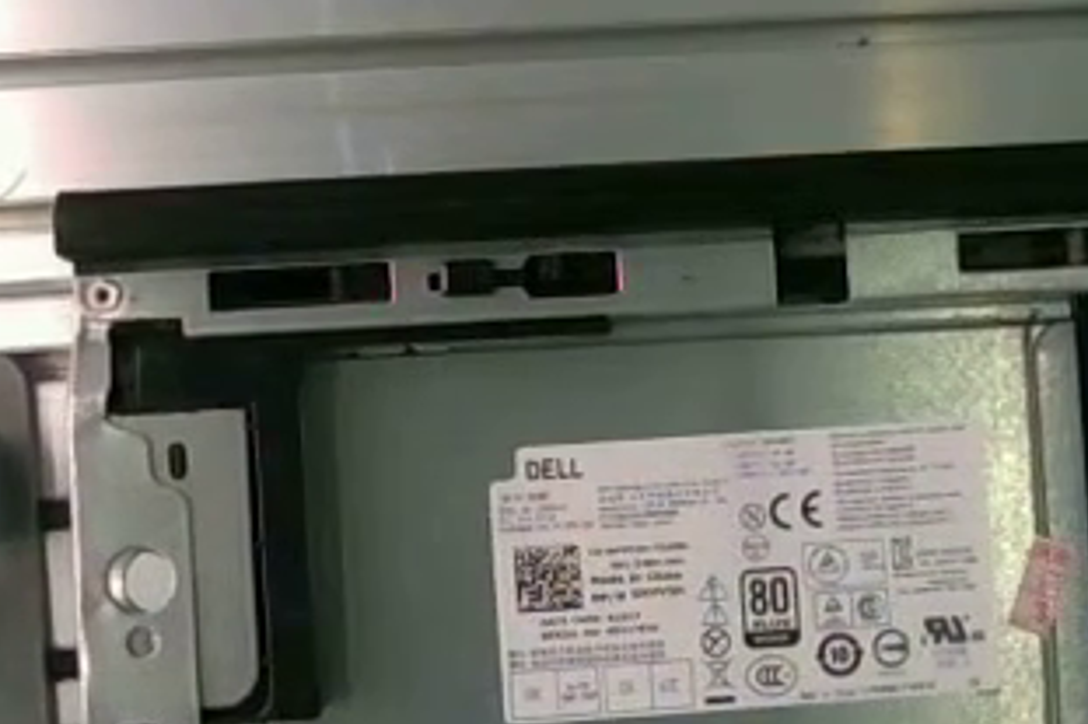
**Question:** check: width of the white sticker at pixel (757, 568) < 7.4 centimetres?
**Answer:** Yes

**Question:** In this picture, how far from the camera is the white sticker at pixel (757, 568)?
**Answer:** Approx. 21.3 centimetres

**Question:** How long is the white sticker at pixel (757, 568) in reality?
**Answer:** Approx. 7.6 centimetres

